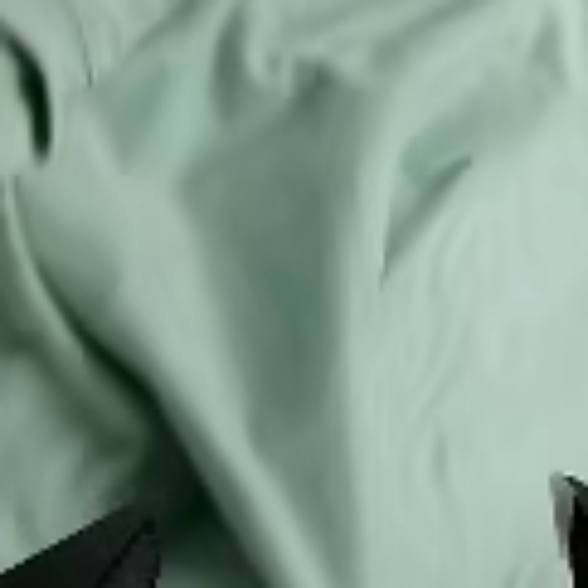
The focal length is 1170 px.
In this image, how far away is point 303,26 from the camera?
0.42m

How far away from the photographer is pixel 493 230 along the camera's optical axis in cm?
53.4

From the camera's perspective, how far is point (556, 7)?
0.56m

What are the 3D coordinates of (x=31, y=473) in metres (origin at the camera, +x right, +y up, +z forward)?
(-0.078, -0.054, 0.351)

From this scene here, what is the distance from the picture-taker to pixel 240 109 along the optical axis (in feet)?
1.29

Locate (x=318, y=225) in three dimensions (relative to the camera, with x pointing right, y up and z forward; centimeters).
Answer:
(0.9, 2.4, 40.8)

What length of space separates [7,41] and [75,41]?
0.077ft

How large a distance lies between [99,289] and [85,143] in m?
0.04

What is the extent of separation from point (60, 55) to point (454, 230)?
229 millimetres

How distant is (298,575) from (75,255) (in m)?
0.15

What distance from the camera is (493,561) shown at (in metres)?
0.58

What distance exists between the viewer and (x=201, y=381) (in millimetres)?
377

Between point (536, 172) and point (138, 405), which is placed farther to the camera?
point (536, 172)

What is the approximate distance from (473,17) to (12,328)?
0.867 feet

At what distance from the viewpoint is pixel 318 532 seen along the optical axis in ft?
1.39

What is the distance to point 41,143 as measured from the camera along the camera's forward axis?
0.33 metres

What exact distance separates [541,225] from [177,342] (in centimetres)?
26.2

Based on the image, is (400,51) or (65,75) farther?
(400,51)

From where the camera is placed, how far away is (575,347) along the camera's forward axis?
62.1 cm

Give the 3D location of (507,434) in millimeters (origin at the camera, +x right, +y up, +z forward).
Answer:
(107, -71, 578)
